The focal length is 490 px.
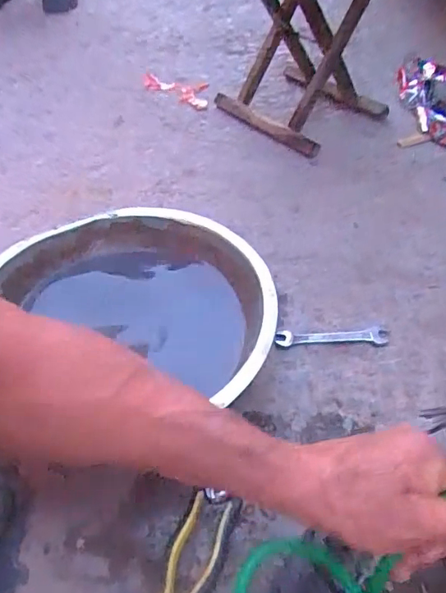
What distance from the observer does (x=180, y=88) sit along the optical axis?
1.167 m

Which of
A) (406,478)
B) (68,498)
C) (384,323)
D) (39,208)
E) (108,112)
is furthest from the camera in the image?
(108,112)

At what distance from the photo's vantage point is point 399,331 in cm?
67.1

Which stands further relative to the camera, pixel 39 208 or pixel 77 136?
pixel 77 136

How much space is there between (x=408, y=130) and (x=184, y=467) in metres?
0.940

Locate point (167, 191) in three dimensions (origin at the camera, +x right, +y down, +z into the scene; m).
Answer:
(-0.103, -0.193, 0.911)

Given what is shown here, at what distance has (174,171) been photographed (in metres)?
1.011

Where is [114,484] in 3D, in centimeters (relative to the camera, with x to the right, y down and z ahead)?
(-12.2, 21.2, 54.2)

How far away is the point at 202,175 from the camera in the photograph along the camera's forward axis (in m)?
0.968

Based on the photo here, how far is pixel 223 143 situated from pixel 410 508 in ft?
2.939

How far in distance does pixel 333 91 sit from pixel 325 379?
0.710 metres

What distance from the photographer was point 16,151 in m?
1.080

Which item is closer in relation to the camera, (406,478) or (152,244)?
(406,478)

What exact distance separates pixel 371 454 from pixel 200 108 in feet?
3.297

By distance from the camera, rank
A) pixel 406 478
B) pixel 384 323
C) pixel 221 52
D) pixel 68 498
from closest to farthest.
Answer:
pixel 406 478 → pixel 68 498 → pixel 384 323 → pixel 221 52

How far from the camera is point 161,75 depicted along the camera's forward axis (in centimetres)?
128.1

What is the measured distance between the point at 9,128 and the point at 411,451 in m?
1.145

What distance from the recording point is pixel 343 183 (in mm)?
924

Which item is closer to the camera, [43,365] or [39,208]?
[43,365]

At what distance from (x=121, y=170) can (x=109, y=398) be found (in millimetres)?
832

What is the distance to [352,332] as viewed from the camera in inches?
26.21

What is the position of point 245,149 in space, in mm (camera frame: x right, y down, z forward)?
(47, -295, 998)

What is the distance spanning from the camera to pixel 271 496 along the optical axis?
0.963 feet
